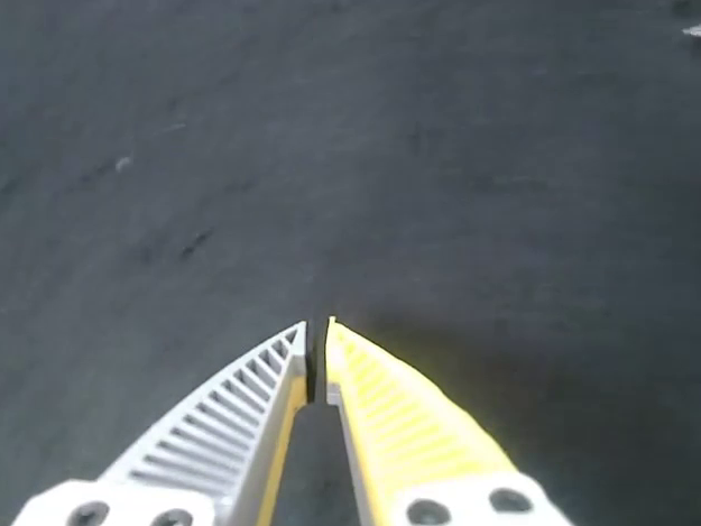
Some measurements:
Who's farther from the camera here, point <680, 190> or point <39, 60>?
point <39, 60>
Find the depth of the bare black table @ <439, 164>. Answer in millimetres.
144mm
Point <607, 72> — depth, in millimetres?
142mm
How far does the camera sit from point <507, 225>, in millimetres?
140mm
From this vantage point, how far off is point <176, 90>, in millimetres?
157mm
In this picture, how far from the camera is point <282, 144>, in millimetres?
150mm
